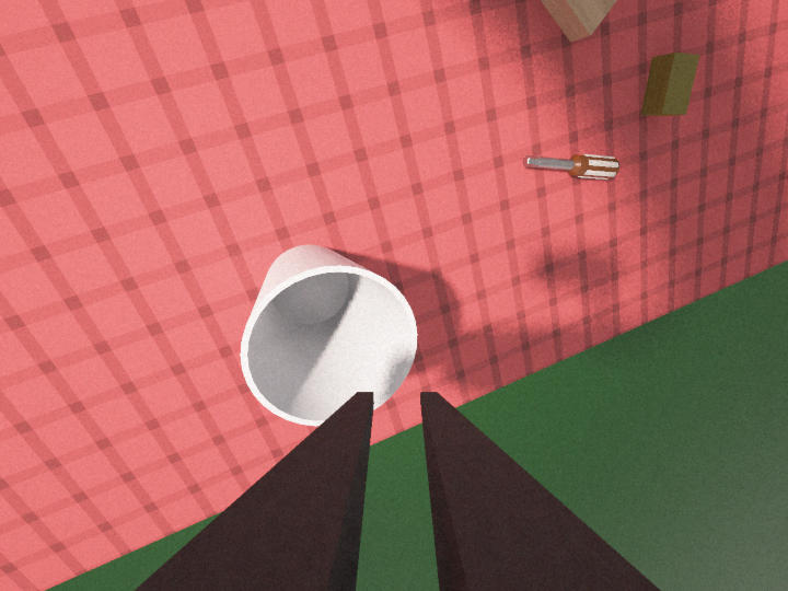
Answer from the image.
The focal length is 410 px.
Out of the screwdriver and the block at (670, 84), the TCP is closer to the screwdriver.
Out of the spot at (676, 74) and the cup, the TCP is closer to the cup.
Out of the spot at (56, 293) and the spot at (649, 118), the TCP is closer to the spot at (56, 293).
